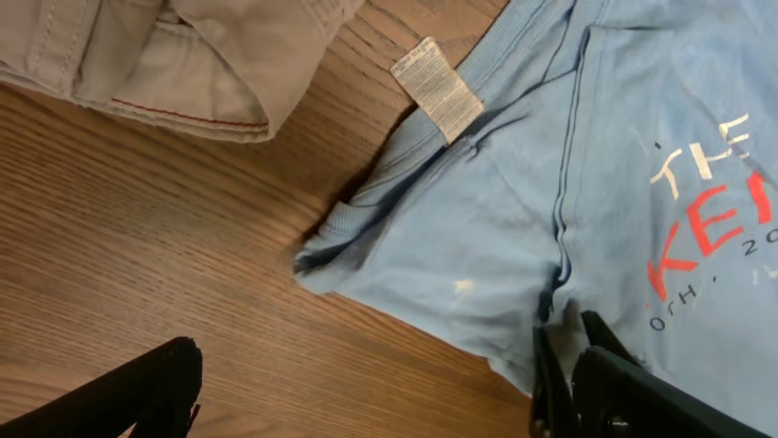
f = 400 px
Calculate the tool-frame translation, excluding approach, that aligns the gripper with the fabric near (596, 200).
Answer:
right by 12.8 cm, down by 2.4 cm
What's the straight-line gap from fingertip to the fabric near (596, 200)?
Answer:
20.2 cm
